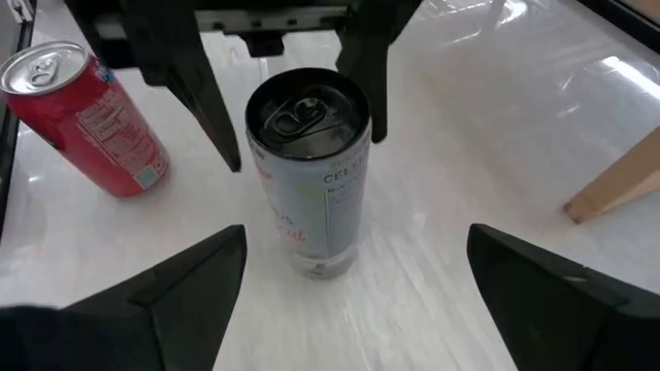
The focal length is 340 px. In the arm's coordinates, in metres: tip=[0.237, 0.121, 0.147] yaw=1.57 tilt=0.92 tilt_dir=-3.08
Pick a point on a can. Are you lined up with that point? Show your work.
Can: pixel (67, 97)
Going straight down, the gripper lands at: (361, 326)
Gap right in the picture ≈ -0.182 m
Gap up in the picture ≈ 0.119 m
Picture right, in the arm's axes = (cos(yaw), sin(yaw)) = (cos(1.57), sin(1.57)) = (0.001, 1.000)
Picture up, in the arm's axes = (-sin(yaw), cos(yaw)) = (-1.000, 0.001)
Move = gap right × picture right + gap up × picture up = -0.182 × (0.001, 1.000) + 0.119 × (-1.000, 0.001) = (-0.119, -0.182) m
New position = tip + move = (0.237, 0.121) + (-0.119, -0.182) = (0.118, -0.061) m
Length of the move = √((-0.119)² + (-0.182)²) = 0.217 m
Lined up (within 0.02 m)? 0.217 ≥ 0.02, so no
